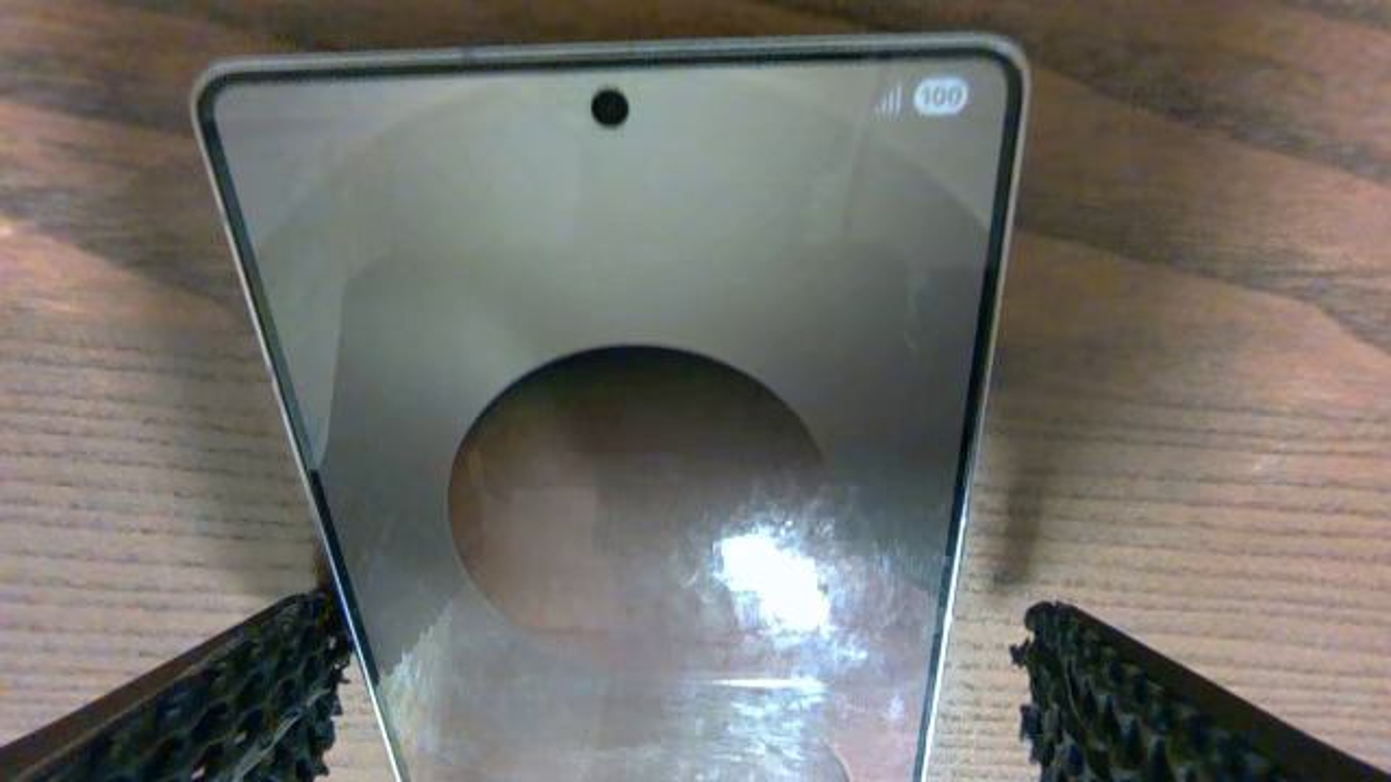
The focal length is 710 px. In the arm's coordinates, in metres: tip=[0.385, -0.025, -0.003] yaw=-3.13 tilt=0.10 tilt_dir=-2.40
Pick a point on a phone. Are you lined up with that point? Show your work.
Phone: pixel (620, 259)
Where the gripper would land: (693, 634)
Offset right in the picture ≈ -0.008 m
Offset up in the picture ≈ 0.052 m
Picture right, in the arm's axes = (cos(yaw), sin(yaw)) = (cos(-3.13), sin(-3.13)) = (-1.000, -0.012)
Picture up, in the arm's axes = (-sin(yaw), cos(yaw)) = (0.012, -1.000)
Move = offset right × picture right + offset up × picture up = -0.008 × (-1.000, -0.012) + 0.052 × (0.012, -1.000) = (0.009, -0.052) m
Goal = tip + move = (0.385, -0.025) + (0.009, -0.052) = (0.394, -0.077) m
Distance to move = √(0.009² + (-0.052)²) = 0.053 m
Lined up (within 0.02 m)? 0.053 ≥ 0.02, so no
